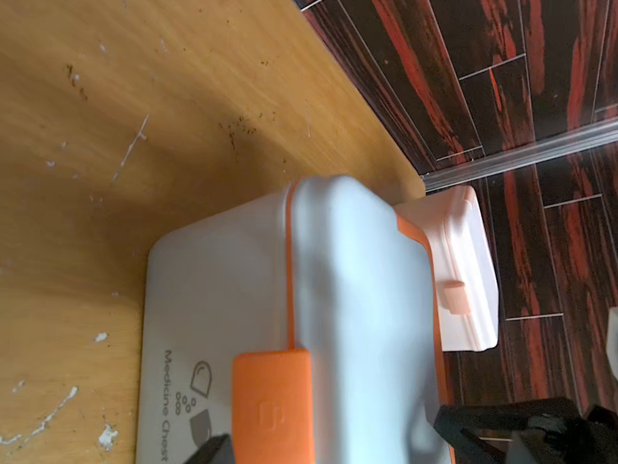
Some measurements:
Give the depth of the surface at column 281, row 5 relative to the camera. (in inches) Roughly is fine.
18 in
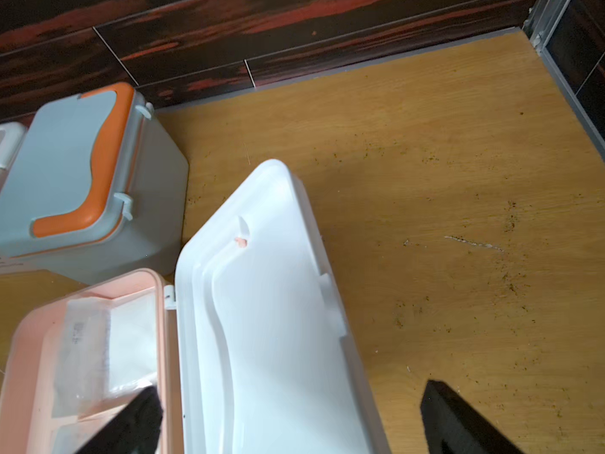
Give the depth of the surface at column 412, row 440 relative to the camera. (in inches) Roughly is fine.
11 in
